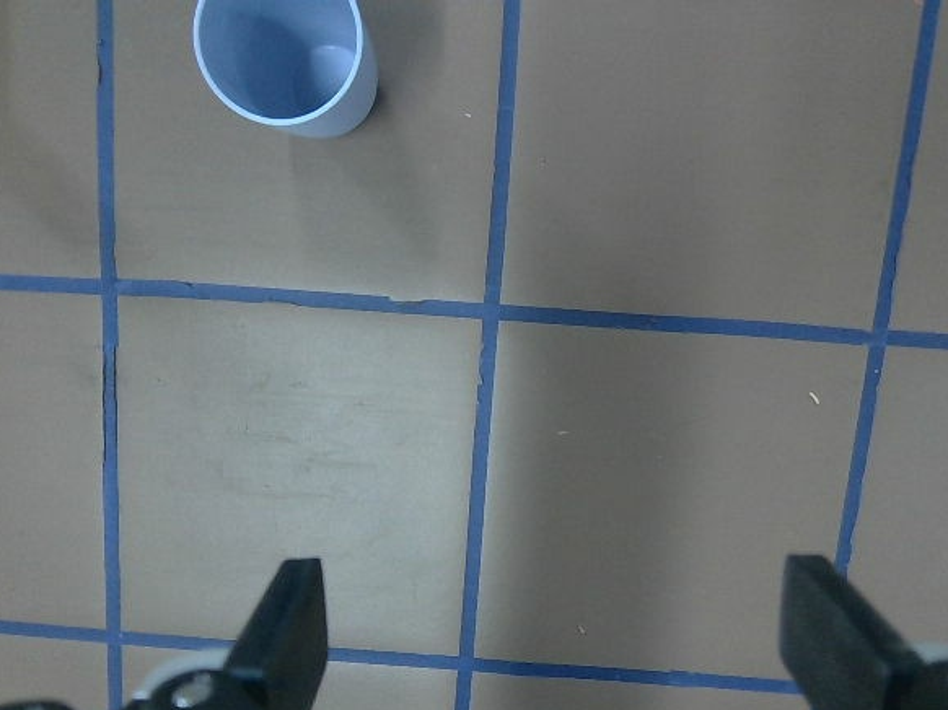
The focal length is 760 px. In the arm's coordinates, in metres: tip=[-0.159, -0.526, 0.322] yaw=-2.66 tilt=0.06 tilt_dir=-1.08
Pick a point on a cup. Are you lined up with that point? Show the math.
Cup: pixel (290, 64)
Spot straight below the gripper: (528, 372)
Error right in the image ≈ -0.136 m
Error up in the image ≈ 0.184 m
Image right, in the arm's axes = (cos(yaw), sin(yaw)) = (cos(-2.66), sin(-2.66)) = (-0.886, -0.463)
Image up, in the arm's axes = (-sin(yaw), cos(yaw)) = (0.463, -0.886)
Move = error right × image right + error up × image up = -0.136 × (-0.886, -0.463) + 0.184 × (0.463, -0.886) = (0.206, -0.100) m
Target = tip + move = (-0.159, -0.526) + (0.206, -0.100) = (0.047, -0.626) m
Distance to move = √(0.206² + (-0.100)²) = 0.229 m
Lined up (within 0.02 m)? 0.229 ≥ 0.02, so no
